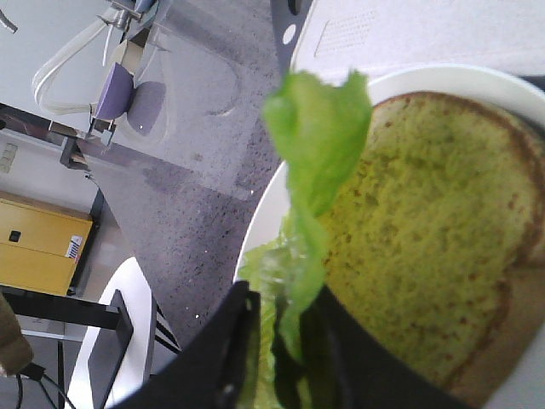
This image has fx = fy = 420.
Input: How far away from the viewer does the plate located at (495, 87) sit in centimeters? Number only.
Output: 13.5
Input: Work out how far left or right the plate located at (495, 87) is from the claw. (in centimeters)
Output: right: 6.9
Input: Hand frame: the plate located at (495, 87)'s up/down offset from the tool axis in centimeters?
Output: up: 5.5
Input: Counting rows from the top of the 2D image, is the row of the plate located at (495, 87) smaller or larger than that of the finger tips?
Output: smaller
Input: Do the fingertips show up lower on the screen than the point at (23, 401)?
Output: no
